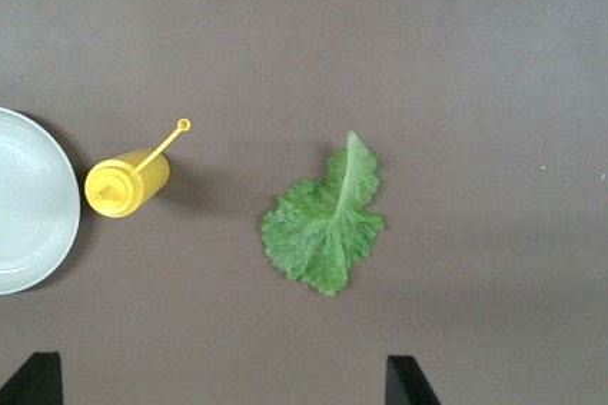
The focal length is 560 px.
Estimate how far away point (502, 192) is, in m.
0.583
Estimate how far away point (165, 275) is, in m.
0.597
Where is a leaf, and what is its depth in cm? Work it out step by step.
Location: (326, 223)
Edges: (281, 272), (378, 175)
Span in the image = sqrt((378 - 281)**2 + (272 - 175)**2) = 137 px
Real span ~ 14.3 cm
Depth = focal length * real span / span in the image = 560 * 14.3 / 137 = 58.5 cm
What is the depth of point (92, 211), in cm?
58.9
